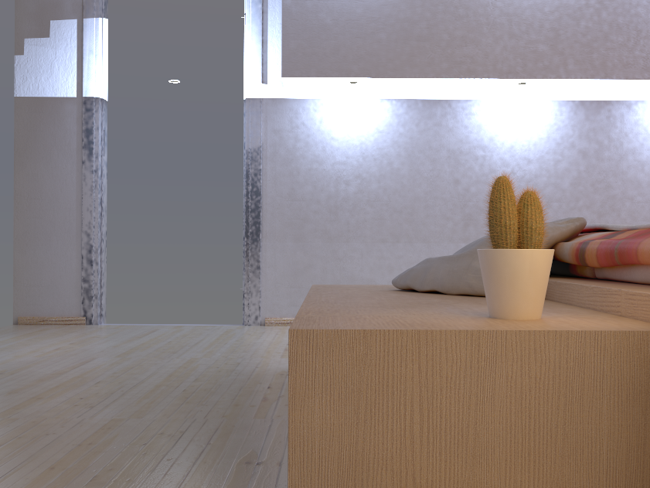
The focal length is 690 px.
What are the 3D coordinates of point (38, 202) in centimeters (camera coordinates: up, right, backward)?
(24, -165, -396)

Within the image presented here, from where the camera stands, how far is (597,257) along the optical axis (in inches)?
66.1

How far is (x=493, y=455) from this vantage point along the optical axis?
110cm

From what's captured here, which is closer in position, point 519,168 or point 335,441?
point 335,441

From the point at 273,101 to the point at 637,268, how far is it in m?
2.75

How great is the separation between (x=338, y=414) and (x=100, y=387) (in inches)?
51.4

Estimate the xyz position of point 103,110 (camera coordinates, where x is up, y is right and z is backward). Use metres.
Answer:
(0.78, -1.28, -4.00)

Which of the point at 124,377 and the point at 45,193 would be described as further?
the point at 45,193

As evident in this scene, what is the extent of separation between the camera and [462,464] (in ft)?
3.61

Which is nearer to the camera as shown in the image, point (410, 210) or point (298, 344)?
point (298, 344)

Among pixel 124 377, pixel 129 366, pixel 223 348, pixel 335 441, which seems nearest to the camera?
pixel 335 441

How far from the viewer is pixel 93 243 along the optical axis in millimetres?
3951

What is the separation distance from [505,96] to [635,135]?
31.0 inches

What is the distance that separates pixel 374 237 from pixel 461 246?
51cm

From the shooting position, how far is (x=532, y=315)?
50.0 inches

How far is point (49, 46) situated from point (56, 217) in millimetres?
983

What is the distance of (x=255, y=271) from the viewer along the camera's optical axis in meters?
3.94

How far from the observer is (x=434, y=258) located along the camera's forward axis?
6.98 ft

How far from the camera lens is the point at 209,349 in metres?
3.01

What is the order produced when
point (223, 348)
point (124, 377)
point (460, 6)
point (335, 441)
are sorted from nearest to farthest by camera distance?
point (335, 441), point (124, 377), point (223, 348), point (460, 6)

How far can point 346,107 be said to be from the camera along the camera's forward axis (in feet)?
13.0

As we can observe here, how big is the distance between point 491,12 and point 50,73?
2.51 metres

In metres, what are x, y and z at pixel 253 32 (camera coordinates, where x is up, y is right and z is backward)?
(1.21, -0.41, -3.95)
